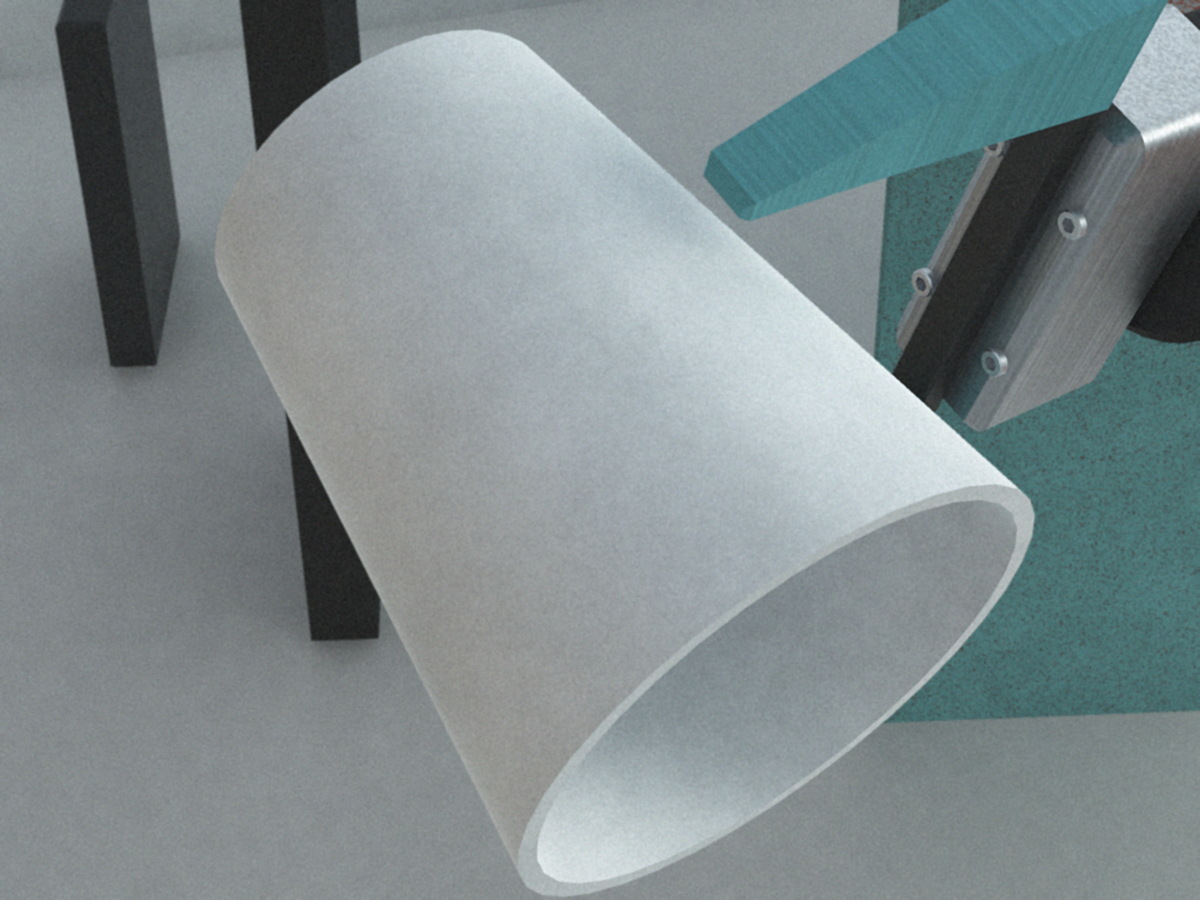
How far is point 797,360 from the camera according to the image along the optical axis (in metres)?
0.30

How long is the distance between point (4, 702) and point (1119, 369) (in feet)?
3.03

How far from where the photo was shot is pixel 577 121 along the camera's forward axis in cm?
33.5

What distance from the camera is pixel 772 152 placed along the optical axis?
314 millimetres

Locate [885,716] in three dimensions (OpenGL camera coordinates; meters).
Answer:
(0.043, -0.040, -0.356)

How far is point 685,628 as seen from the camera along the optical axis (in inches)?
11.07

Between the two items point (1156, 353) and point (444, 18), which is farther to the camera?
point (444, 18)

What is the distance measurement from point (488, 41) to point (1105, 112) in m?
0.09

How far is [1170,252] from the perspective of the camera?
15.43 inches

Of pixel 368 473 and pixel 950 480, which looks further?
pixel 368 473

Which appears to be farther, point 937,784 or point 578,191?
point 937,784

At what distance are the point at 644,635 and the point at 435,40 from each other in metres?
0.10

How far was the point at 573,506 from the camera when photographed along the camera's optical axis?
0.963ft

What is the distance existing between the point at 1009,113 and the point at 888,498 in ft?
0.23

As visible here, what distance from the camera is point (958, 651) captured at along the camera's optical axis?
6.031 feet

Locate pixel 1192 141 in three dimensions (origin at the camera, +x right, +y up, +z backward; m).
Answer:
(0.091, 0.047, -0.361)

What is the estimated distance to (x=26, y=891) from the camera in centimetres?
174.7
